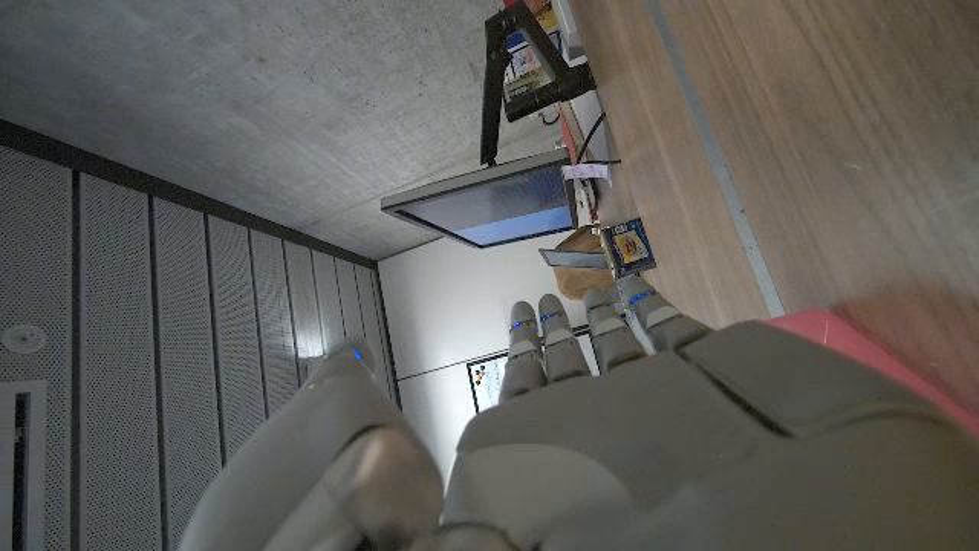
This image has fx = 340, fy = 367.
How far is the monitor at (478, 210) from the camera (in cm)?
75.3
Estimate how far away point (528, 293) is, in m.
2.288
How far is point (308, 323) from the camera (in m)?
1.837
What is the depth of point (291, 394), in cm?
163.7
